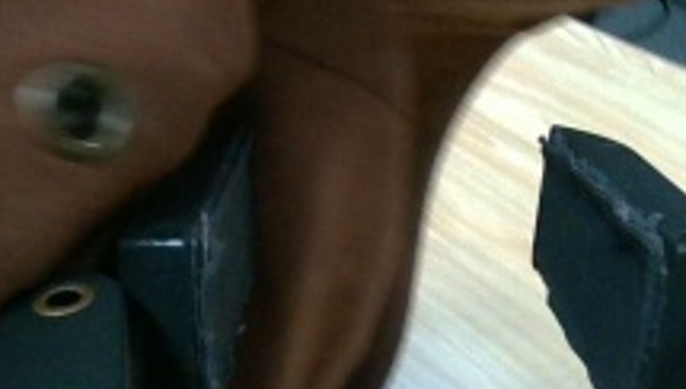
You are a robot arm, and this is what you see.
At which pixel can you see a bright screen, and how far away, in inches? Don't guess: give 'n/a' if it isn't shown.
n/a
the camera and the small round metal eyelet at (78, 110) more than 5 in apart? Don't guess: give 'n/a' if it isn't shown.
no
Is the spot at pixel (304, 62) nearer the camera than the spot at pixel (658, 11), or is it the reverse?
the spot at pixel (304, 62)
